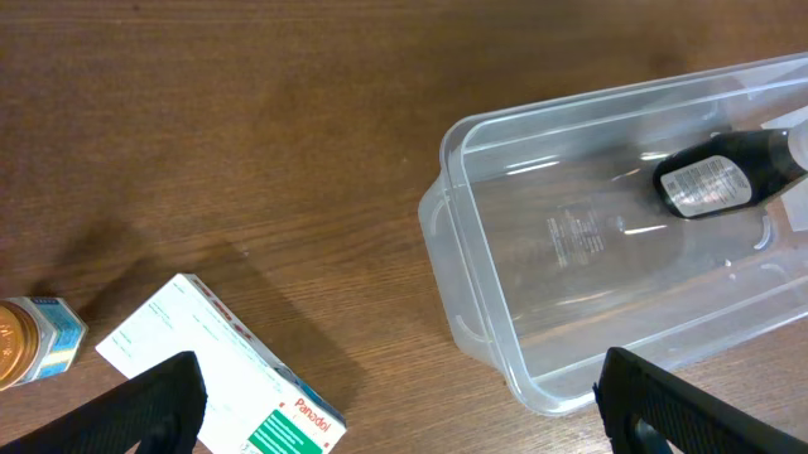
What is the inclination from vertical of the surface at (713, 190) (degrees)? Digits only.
3
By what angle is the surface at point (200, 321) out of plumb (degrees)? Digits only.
87
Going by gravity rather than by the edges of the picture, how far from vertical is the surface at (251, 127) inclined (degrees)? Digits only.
90
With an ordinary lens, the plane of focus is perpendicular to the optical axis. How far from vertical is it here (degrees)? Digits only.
74
